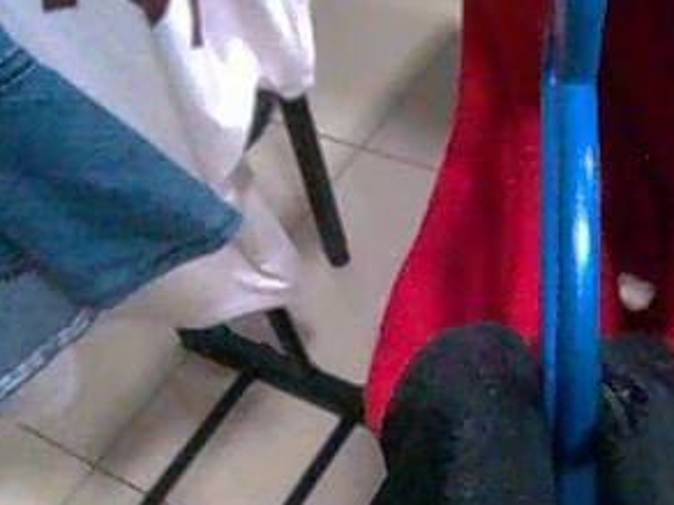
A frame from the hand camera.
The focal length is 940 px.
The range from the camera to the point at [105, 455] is 41 inches.
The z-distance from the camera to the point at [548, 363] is 3 inches.
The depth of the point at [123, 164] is 20 inches.
